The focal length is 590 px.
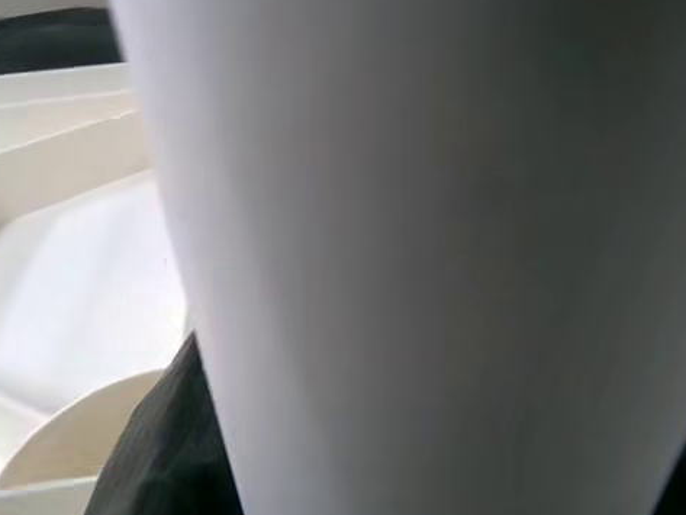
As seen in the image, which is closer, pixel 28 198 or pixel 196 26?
pixel 196 26

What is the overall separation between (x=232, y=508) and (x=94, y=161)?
11.00 inches

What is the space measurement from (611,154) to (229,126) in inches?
1.16

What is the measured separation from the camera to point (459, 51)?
3.9 cm

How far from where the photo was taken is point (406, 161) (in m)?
0.043

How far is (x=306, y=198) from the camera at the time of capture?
4.7cm

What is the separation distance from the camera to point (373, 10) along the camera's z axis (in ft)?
0.129

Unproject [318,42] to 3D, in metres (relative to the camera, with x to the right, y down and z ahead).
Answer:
(-0.002, -0.015, 0.041)

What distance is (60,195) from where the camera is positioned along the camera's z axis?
0.293 metres

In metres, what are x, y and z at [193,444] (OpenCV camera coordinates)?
(-0.016, 0.020, 0.063)

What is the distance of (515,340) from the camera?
0.050 metres

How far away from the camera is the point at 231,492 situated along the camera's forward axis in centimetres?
6.3

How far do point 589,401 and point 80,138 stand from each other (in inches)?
12.07

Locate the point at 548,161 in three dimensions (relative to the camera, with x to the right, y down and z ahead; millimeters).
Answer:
(15, -7, 42)

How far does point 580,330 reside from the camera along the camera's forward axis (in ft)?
0.162

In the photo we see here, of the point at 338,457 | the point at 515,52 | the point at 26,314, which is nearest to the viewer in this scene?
the point at 515,52

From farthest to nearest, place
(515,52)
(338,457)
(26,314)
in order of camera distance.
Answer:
(26,314) > (338,457) > (515,52)

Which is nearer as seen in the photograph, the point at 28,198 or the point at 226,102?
the point at 226,102

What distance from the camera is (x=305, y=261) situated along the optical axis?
0.162 ft

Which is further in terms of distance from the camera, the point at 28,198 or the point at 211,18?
the point at 28,198

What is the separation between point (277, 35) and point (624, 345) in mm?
39

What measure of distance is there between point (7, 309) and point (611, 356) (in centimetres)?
22.7

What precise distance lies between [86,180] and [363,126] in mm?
293
